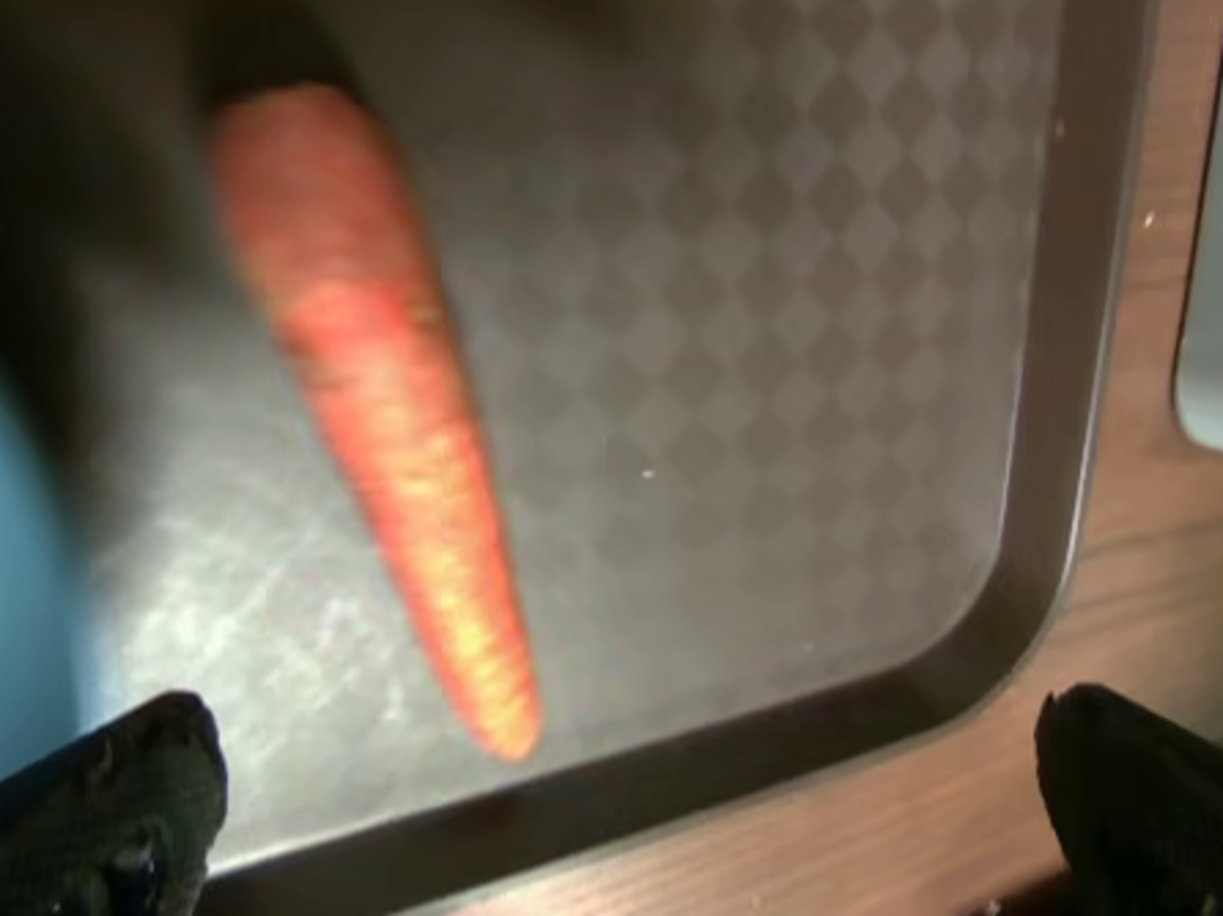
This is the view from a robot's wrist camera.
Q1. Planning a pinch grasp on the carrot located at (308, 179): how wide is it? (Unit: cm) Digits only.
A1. 2.4

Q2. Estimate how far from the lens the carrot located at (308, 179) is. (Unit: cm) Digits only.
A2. 12.5

